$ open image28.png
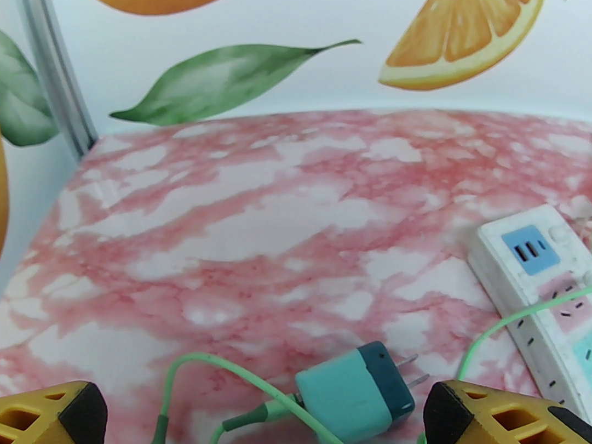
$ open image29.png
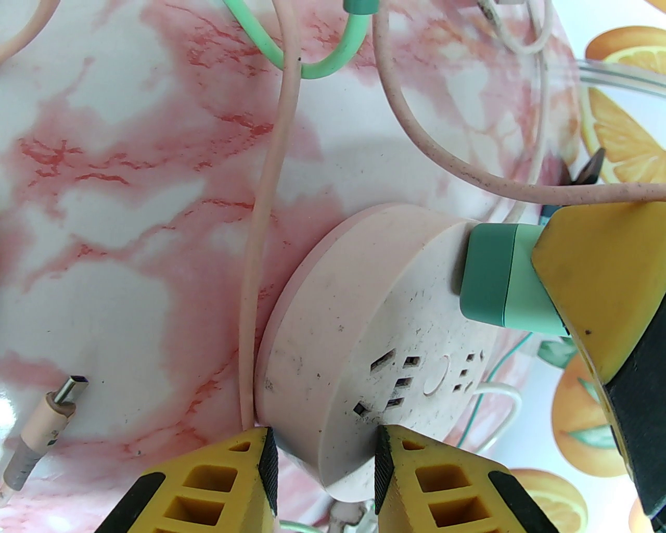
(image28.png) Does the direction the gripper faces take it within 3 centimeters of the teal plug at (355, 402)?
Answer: nope
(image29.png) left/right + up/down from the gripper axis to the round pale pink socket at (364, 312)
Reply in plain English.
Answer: In the plane normal to the approach direction, the tool must move to align with the round pale pink socket at (364, 312) by 1.4 centimeters to the right and 4.1 centimeters up.
